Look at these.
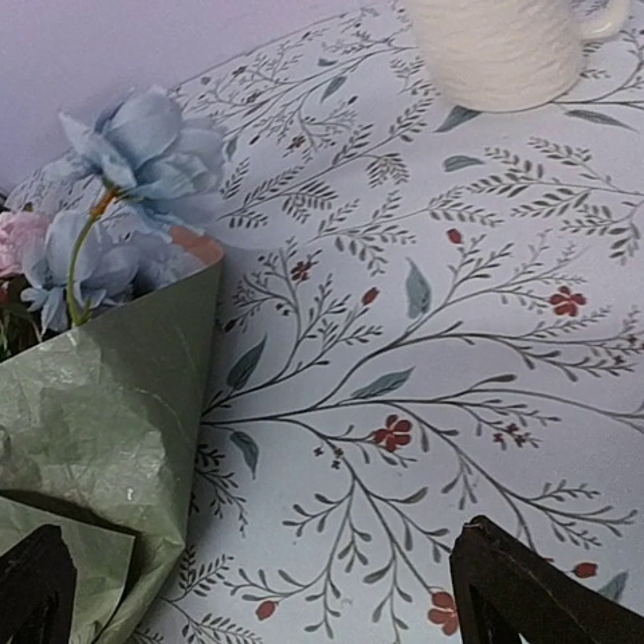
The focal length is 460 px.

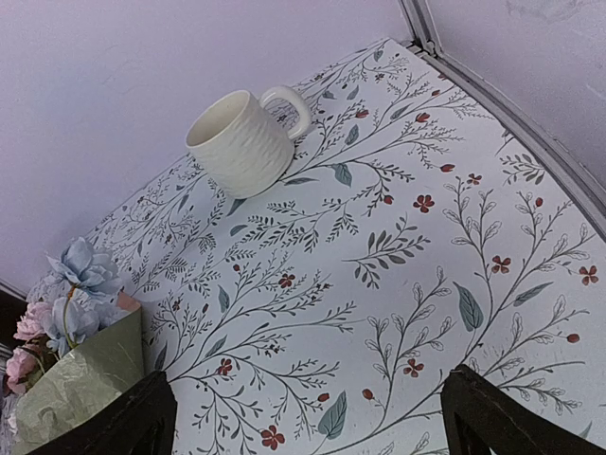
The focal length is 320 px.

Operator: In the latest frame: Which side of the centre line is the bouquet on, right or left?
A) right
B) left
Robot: B
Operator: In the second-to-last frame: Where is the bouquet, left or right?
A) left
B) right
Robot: A
